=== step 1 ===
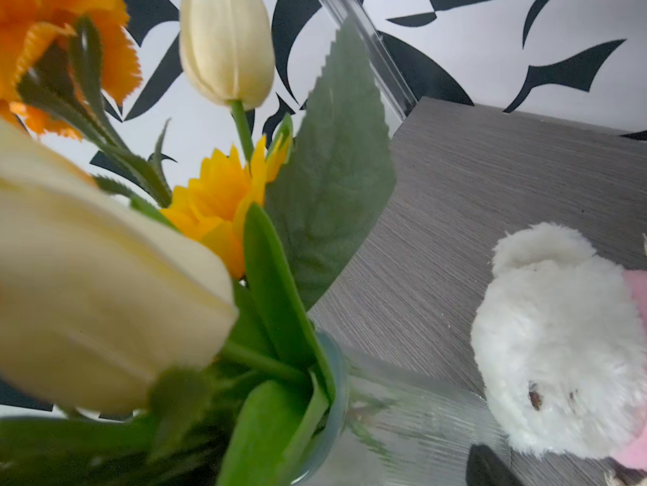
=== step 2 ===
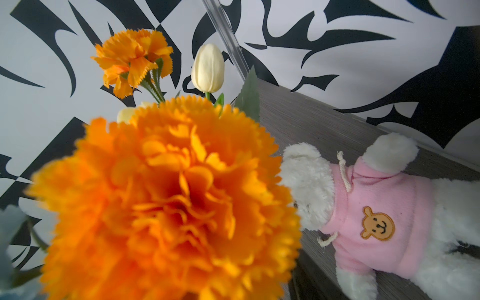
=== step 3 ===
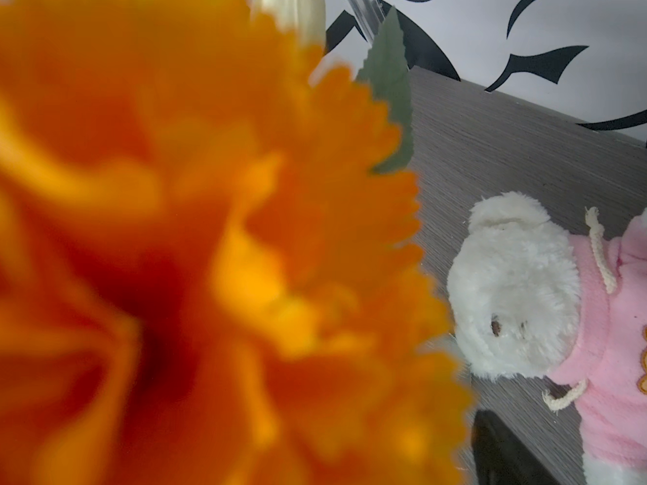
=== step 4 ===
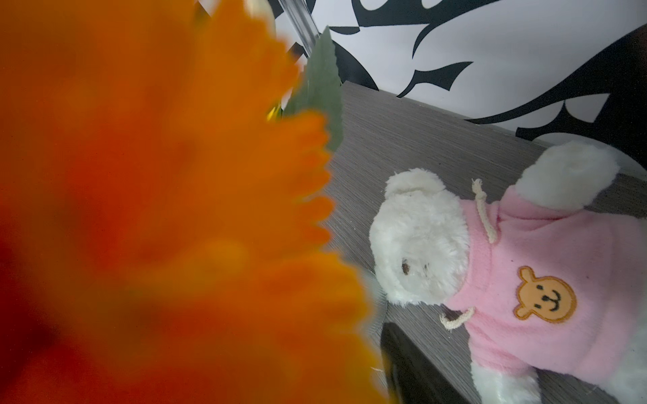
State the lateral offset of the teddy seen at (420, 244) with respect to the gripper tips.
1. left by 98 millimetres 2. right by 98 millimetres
2. right by 98 millimetres
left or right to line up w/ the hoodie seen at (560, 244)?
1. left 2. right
2. right
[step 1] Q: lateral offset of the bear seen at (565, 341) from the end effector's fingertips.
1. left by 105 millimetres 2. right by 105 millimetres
2. right by 105 millimetres
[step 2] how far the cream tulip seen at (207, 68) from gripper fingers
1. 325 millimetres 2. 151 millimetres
2. 151 millimetres
